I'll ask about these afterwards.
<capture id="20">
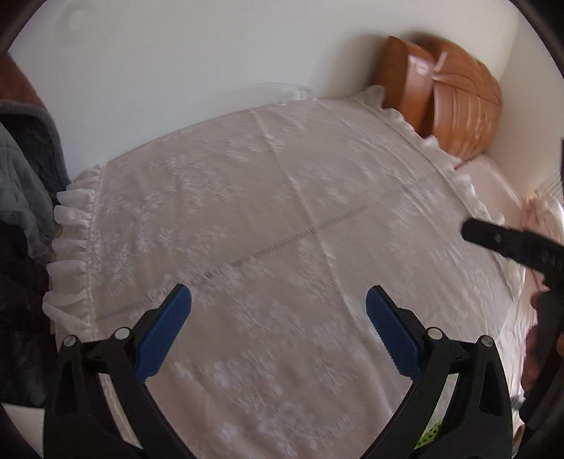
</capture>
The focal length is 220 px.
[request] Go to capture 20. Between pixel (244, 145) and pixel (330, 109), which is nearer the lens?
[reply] Pixel (244, 145), I think.
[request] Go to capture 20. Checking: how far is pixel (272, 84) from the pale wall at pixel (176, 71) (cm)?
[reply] About 18.7 centimeters apart.
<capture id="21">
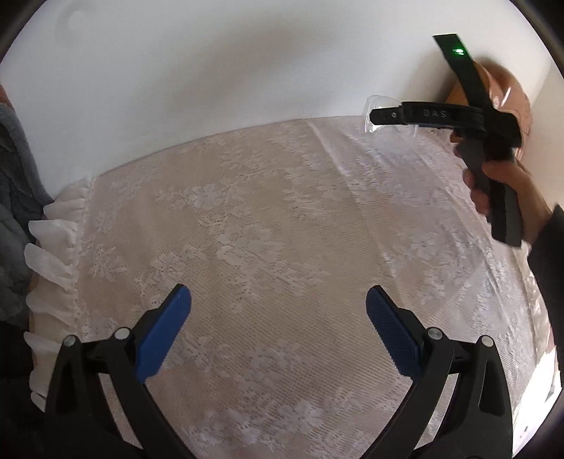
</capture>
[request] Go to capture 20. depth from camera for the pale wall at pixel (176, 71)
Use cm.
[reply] It's 26.0 centimeters away.
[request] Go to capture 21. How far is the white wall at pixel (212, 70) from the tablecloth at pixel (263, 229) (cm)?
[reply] Estimated: 18.2 centimeters.
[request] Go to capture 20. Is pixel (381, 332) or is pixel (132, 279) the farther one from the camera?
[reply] That's pixel (132, 279).
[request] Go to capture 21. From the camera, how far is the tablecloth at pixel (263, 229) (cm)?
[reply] 18.3 centimeters from the camera.
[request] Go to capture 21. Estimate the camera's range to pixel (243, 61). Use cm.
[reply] Pixel (243, 61) sits about 18.4 centimeters away.
